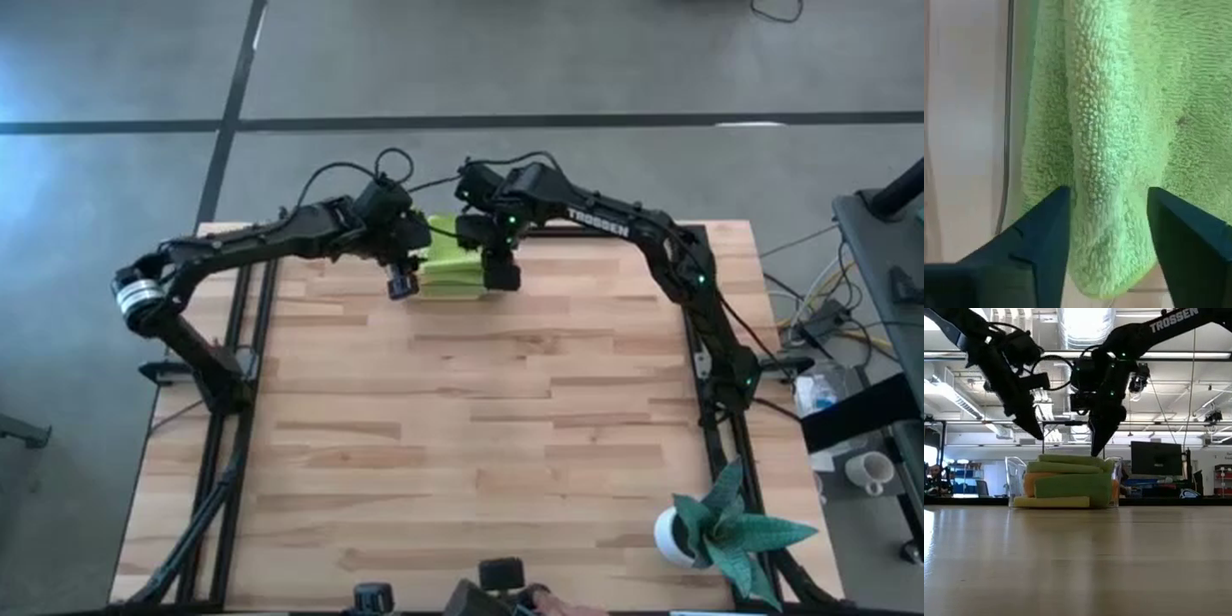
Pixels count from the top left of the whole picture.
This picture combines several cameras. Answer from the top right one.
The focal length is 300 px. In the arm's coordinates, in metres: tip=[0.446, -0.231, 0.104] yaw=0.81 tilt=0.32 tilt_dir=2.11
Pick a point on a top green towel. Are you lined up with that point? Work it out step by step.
Top green towel: pixel (1183, 102)
Going straight down, the gripper lands at: (1113, 195)
Gap right in the picture ≈ 0.041 m
Gap up in the picture ≈ 0.039 m
Picture right, in the arm's axes = (cos(yaw), sin(yaw)) = (cos(0.81), sin(0.81)) = (0.689, 0.724)
Picture up, in the arm's axes = (-sin(yaw), cos(yaw)) = (-0.724, 0.689)
Move = gap right × picture right + gap up × picture up = 0.041 × (0.689, 0.724) + 0.039 × (-0.724, 0.689) = (0.000, 0.057) m
Goal = tip + move = (0.446, -0.231) + (0.000, 0.057) = (0.446, -0.174) m
Distance to move = √(0.000² + 0.057²) = 0.057 m
Lined up (within 0.02 m)? 0.057 ≥ 0.02, so no
